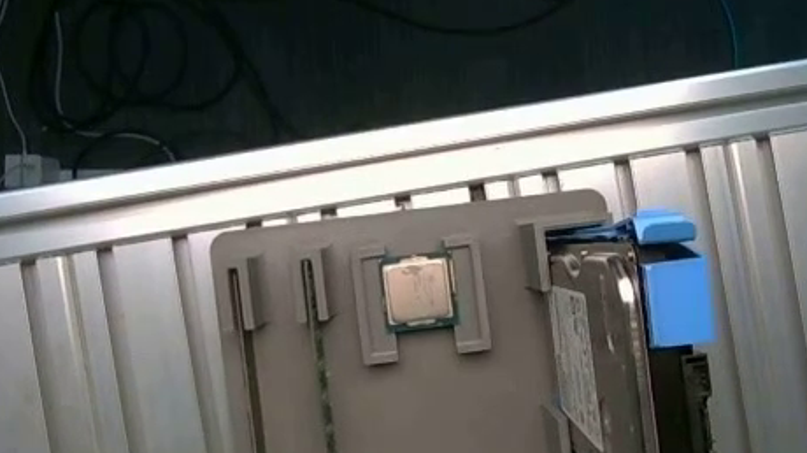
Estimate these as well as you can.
Input: i wonder if the processor chip at pixel column 418, row 292 is wider than 8 centimetres
Answer yes or no.
Output: No.
Input: how far away is the processor chip at pixel column 418, row 292 from the camera in this shot
Tell me briefly.
Output: Close to 34.8 centimetres.
